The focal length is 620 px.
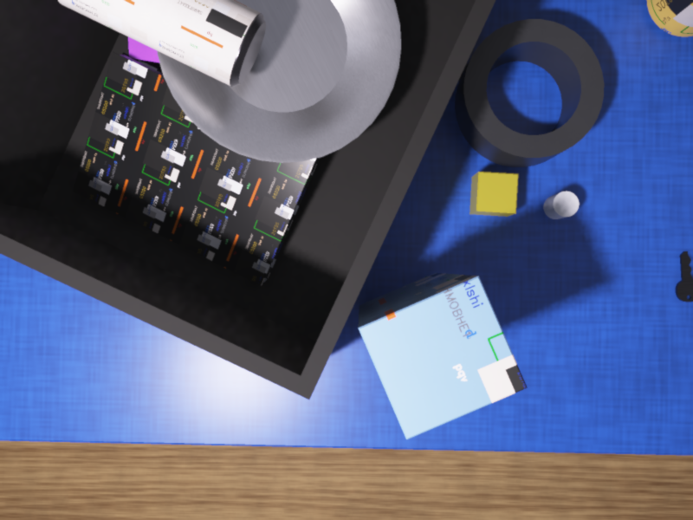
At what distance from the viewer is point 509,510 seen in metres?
1.284

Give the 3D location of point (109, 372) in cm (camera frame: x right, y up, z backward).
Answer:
(-21.2, -10.0, -55.3)

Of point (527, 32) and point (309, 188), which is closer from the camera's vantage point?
point (527, 32)

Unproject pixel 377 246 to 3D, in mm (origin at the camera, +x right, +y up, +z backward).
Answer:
(19, 8, -379)

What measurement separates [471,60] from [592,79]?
0.098m

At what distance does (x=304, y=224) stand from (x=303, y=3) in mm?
181

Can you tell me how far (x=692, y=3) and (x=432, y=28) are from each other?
20.5cm

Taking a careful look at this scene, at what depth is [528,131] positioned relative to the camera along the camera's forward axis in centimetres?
54.7

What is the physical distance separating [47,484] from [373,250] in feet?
4.032

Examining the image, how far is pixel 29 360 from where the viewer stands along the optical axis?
0.555 metres

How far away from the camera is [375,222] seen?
37.9 centimetres

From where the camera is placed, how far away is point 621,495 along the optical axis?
1.279 metres

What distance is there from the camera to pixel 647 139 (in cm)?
54.4

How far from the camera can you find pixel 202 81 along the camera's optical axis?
0.465 m

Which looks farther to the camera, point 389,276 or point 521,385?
point 389,276

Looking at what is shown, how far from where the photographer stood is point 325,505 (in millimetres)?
1293

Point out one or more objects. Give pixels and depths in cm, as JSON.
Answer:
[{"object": "block", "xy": [494, 194], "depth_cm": 51.4}, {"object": "cap", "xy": [561, 205], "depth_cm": 51.8}, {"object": "key", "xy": [686, 279], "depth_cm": 53.9}, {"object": "box", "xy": [438, 350], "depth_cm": 34.4}]

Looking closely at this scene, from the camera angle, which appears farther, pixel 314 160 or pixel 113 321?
pixel 113 321
